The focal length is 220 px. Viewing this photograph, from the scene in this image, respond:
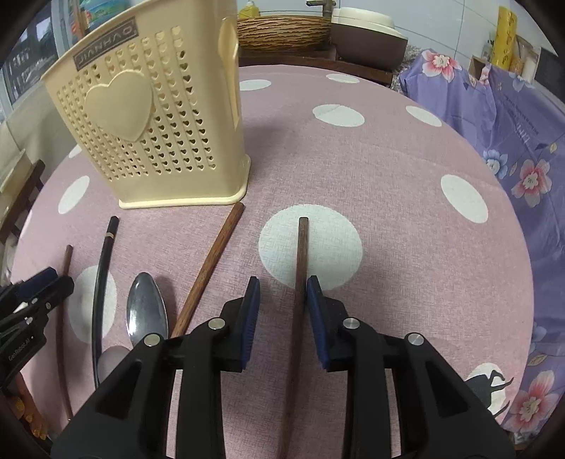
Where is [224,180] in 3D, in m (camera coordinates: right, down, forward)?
(-0.043, -0.035, 0.152)

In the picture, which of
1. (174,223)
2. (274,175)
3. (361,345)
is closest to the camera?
(361,345)

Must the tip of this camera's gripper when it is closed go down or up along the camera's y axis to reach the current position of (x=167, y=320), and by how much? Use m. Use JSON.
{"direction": "down", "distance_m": 0.023}

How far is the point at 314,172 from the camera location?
18.9 cm

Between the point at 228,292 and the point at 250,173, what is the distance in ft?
0.35

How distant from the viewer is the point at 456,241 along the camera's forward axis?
0.475 feet

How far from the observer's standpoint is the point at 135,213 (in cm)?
16.7

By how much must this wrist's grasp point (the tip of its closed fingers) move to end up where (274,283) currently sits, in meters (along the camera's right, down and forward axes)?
(-0.007, -0.002, 0.003)

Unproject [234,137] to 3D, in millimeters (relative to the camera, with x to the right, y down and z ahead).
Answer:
(-33, -61, 135)

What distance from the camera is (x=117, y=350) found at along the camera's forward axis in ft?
0.33

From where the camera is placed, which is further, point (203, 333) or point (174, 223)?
point (174, 223)

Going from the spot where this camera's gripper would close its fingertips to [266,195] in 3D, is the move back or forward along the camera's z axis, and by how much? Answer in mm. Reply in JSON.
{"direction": "forward", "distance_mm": 45}

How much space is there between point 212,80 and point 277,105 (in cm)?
21.1

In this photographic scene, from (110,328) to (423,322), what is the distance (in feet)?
0.72

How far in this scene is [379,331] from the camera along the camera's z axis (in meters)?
0.11

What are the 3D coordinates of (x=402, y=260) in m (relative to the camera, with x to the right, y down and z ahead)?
(0.086, 0.023, 0.138)

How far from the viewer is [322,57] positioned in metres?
0.51

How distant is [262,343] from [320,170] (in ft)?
0.49

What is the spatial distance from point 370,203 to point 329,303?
0.352ft

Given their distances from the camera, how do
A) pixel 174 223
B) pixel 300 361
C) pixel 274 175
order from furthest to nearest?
pixel 274 175
pixel 174 223
pixel 300 361

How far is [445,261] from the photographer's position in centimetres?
13.5

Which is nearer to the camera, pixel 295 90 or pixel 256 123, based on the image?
pixel 256 123

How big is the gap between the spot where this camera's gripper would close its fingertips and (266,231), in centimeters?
4.4

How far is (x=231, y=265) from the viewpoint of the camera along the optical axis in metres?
0.14

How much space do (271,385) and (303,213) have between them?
12.0cm

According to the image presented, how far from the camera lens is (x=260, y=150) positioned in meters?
0.21

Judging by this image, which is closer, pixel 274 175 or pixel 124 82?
pixel 124 82
